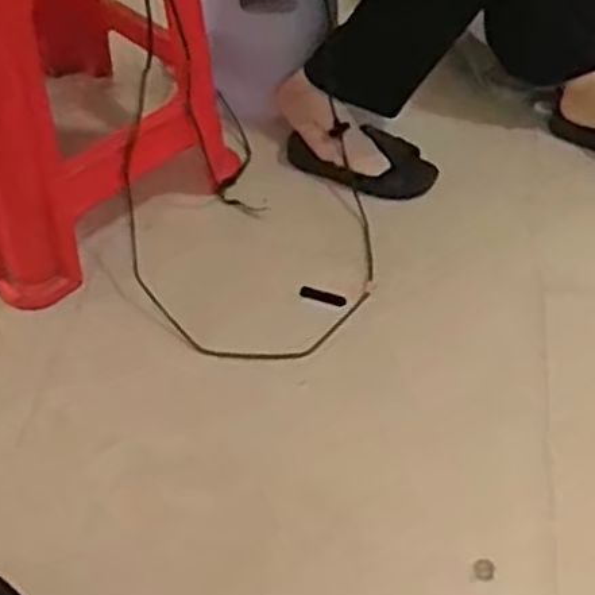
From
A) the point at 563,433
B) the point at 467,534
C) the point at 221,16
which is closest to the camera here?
the point at 467,534

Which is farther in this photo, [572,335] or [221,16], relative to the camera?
[221,16]

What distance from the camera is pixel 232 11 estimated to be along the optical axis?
4.148ft

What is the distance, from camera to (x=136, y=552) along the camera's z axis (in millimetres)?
908

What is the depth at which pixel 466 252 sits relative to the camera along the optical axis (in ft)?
3.900

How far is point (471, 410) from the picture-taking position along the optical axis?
3.409 feet

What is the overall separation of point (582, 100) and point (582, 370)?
0.446 meters

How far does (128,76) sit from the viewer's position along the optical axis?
1236 mm

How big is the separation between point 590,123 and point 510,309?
37.5 cm

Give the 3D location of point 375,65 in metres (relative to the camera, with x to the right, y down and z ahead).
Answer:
(0.111, -0.331, 1.245)

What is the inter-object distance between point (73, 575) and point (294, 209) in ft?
1.822

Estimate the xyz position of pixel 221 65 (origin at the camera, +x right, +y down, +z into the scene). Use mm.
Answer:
(-122, -374, 1397)

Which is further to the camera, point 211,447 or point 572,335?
point 572,335

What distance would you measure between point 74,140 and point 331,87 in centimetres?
37.0

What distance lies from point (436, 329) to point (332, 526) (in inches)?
11.40

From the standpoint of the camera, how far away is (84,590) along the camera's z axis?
0.877m

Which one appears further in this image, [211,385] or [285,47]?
[285,47]

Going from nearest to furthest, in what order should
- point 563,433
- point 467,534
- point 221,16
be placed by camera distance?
point 467,534 → point 563,433 → point 221,16

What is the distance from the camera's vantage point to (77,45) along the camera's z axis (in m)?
1.281

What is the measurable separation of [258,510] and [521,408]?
336 millimetres

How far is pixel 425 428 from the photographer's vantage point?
40.00 inches

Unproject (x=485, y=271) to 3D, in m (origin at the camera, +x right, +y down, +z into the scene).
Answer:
(0.247, -0.034, 1.171)

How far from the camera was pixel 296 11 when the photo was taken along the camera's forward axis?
4.222ft
